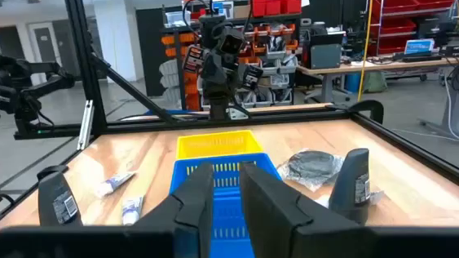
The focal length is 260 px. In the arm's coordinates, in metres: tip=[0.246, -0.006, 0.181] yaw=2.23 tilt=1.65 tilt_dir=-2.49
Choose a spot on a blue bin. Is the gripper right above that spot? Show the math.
Blue bin: pixel (231, 256)
Spot straight below the gripper: below the picture
Offset right in the picture ≈ 0.013 m
Offset up in the picture ≈ 0.149 m
Picture right, in the arm's axes = (cos(yaw), sin(yaw)) = (cos(2.23), sin(2.23)) = (-0.612, 0.790)
Picture up, in the arm's axes = (-sin(yaw), cos(yaw)) = (-0.790, -0.612)
Move = offset right × picture right + offset up × picture up = 0.013 × (-0.612, 0.790) + 0.149 × (-0.790, -0.612) = (-0.126, -0.081) m
Target = tip + move = (0.246, -0.006) + (-0.126, -0.081) = (0.120, -0.087) m
Length of the move = √((-0.126)² + (-0.081)²) = 0.150 m
Lined up (within 0.02 m)? 0.150 ≥ 0.02, so no
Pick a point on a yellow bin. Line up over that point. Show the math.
Yellow bin: pixel (235, 142)
Spot straight below the gripper: below the picture
Offset right in the picture ≈ 0.052 m
Offset up in the picture ≈ 0.415 m
Picture right, in the arm's axes = (cos(yaw), sin(yaw)) = (cos(2.23), sin(2.23)) = (-0.612, 0.790)
Picture up, in the arm's axes = (-sin(yaw), cos(yaw)) = (-0.790, -0.612)
Move = offset right × picture right + offset up × picture up = 0.052 × (-0.612, 0.790) + 0.415 × (-0.790, -0.612) = (-0.360, -0.213) m
Target = tip + move = (0.246, -0.006) + (-0.360, -0.213) = (-0.114, -0.219) m
Length of the move = √((-0.360)² + (-0.213)²) = 0.418 m
Already lined up (within 0.02 m)? 0.418 ≥ 0.02, so no
